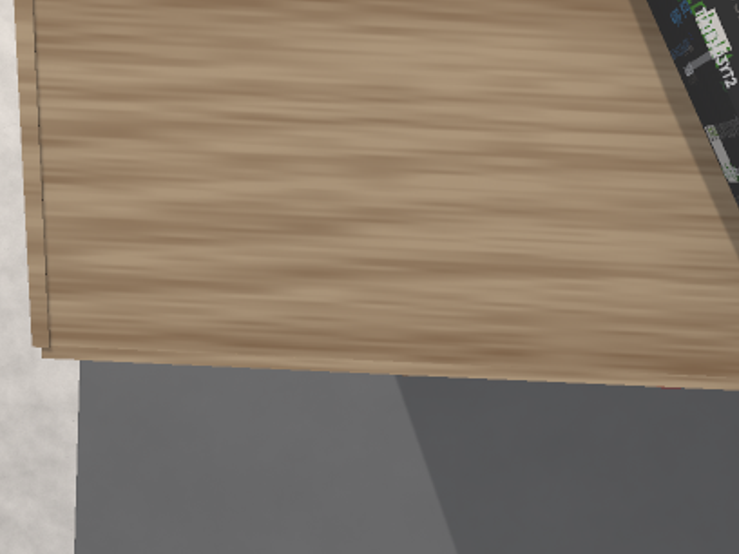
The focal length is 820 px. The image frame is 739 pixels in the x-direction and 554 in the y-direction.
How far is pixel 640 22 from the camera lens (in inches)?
8.89

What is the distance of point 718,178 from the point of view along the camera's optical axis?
8.92 inches

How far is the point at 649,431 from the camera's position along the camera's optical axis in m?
0.720

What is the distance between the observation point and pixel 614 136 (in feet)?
0.756

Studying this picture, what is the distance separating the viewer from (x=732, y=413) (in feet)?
2.314

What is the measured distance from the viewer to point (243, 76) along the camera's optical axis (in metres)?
0.247

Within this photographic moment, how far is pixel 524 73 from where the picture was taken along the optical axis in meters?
0.233

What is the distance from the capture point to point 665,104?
0.227 m

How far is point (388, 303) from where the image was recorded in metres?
0.247

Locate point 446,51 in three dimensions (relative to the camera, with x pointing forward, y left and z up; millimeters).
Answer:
(236, -22, 64)
